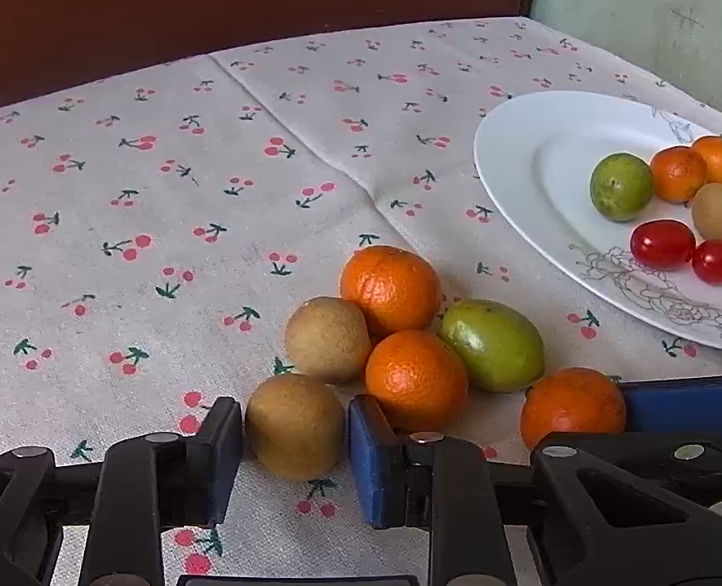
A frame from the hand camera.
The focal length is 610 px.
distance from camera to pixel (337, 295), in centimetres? 21.3 cm
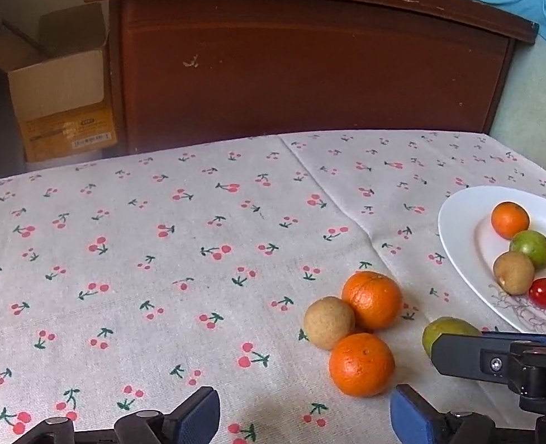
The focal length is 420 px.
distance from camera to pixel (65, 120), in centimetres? 47.3 cm
